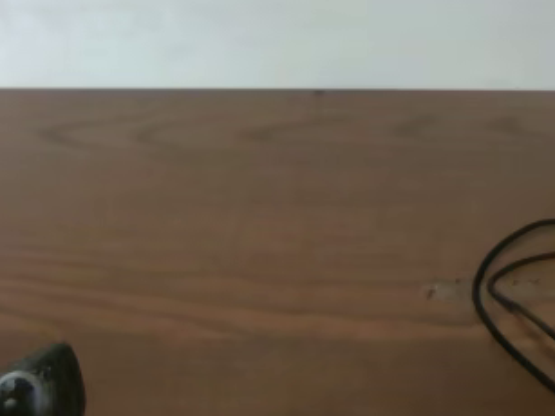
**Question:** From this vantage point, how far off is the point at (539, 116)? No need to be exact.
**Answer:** I'd estimate 52 centimeters.

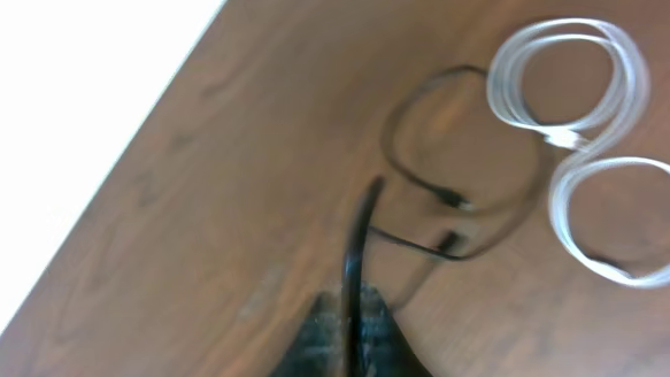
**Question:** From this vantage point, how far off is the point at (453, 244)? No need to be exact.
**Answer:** I'd estimate 33 centimeters.

